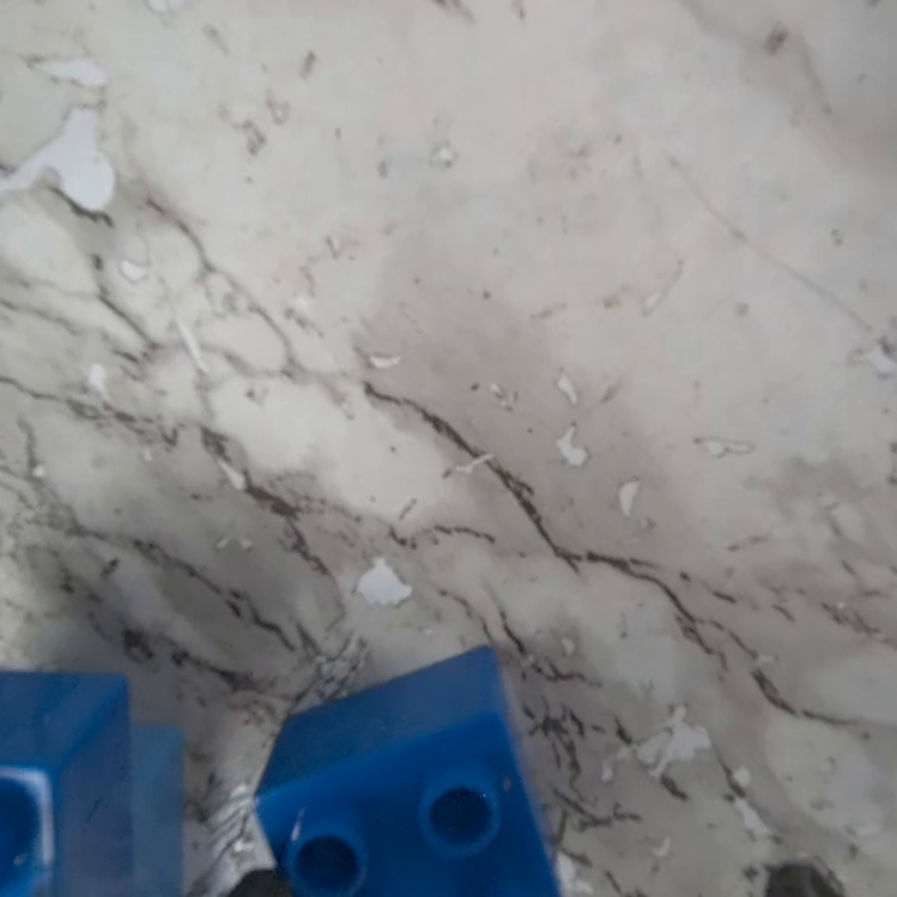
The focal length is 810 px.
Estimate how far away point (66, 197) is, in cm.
10.1
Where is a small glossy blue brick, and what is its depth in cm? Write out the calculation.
Position in the image: (395, 805)
Edges: (290, 883), (531, 797)
Span in the image = sqrt((531 - 290)**2 + (883 - 797)**2) = 256 px
Real span ~ 3.0 cm
Depth = focal length * real span / span in the image = 810 * 3.0 / 256 = 9.5 cm
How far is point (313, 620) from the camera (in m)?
0.112
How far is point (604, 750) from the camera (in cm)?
11.9
